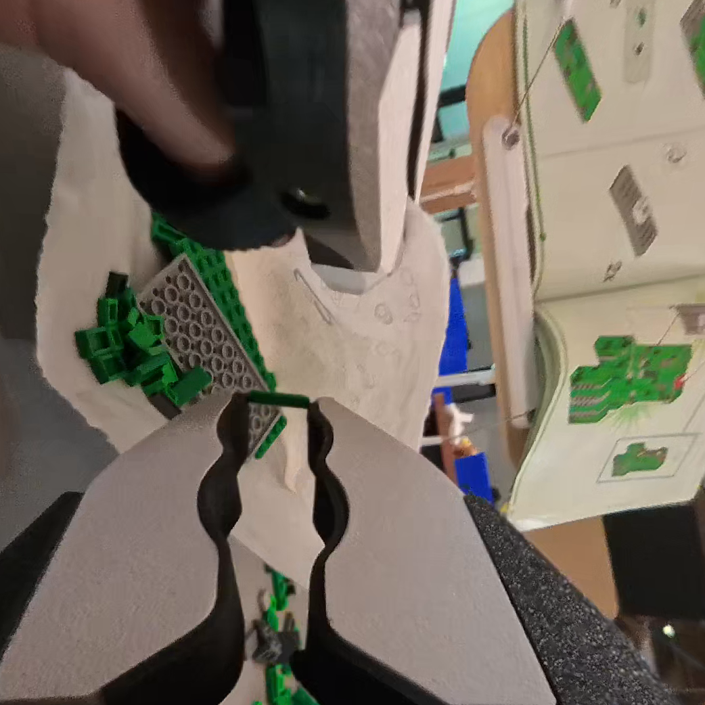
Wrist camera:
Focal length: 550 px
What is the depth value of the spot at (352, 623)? 2.6 inches
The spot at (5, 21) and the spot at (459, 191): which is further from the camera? the spot at (459, 191)
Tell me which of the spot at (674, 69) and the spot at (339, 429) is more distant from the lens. the spot at (674, 69)
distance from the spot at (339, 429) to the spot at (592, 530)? 67.1 inches
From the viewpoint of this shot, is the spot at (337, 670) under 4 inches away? yep
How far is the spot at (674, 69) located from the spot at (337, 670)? 18.2 inches
